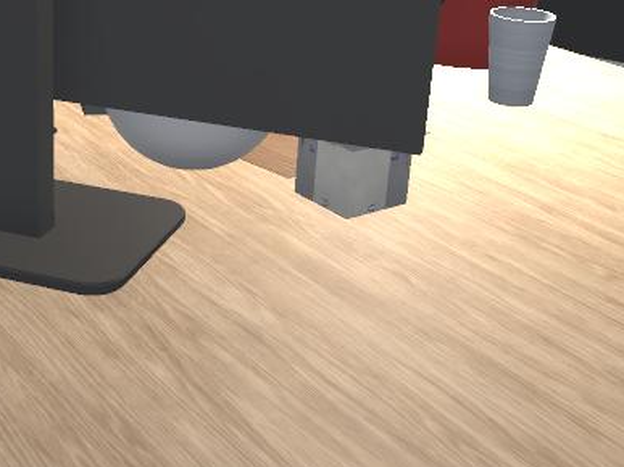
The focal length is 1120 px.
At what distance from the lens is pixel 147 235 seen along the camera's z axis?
845mm

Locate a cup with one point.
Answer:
[516, 53]

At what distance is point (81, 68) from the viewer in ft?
2.595

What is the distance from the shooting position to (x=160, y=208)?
0.895 metres

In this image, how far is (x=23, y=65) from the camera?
0.772m

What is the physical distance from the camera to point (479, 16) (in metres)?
1.361

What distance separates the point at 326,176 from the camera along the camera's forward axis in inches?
36.90
